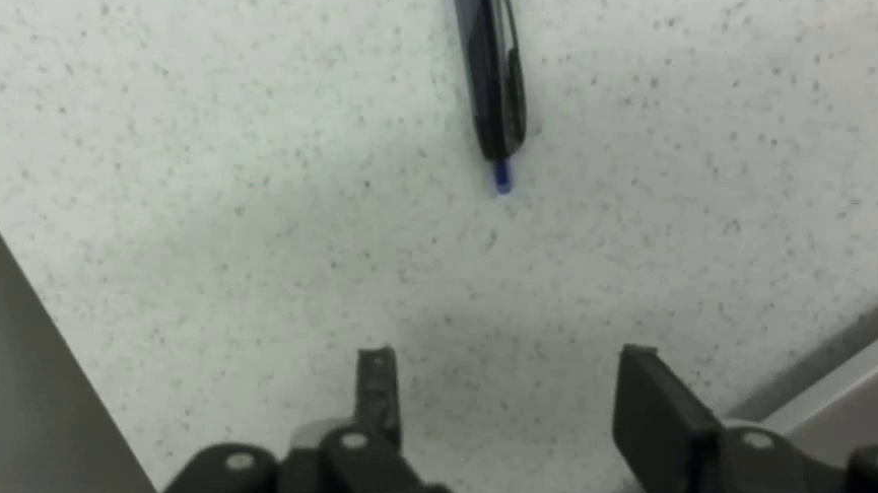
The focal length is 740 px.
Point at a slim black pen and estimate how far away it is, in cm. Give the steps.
Location: (482, 4)
Endpoints: (467, 66), (518, 58)
Size in the image = √((518 - 467)² + (66 - 58)²) = 52 px
Physical size ≈ 1.3 cm
Distance = focal length · physical size / size in the image = 740 · 1.3 / 52 = 18.5 cm
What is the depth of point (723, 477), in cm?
11.2
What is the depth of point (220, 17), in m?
0.194
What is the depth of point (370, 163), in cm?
20.7
